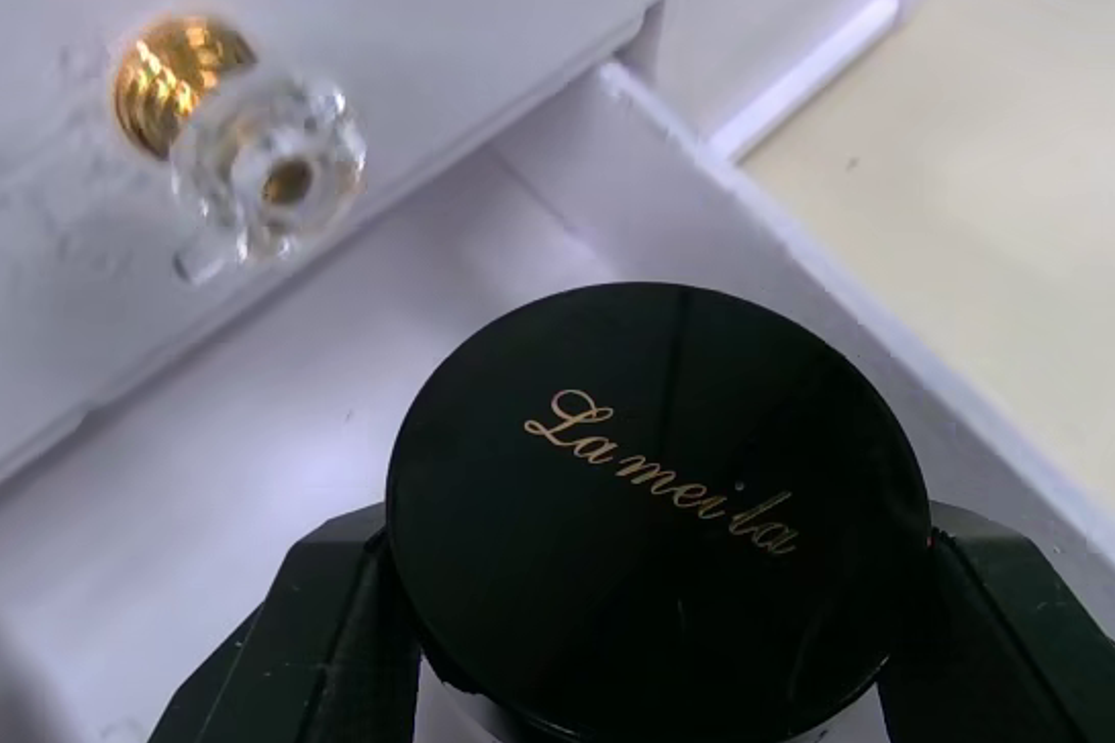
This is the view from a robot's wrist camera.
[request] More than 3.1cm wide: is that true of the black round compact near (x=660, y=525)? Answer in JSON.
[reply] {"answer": true}
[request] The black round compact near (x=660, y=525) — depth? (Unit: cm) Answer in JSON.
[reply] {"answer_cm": 7.5}
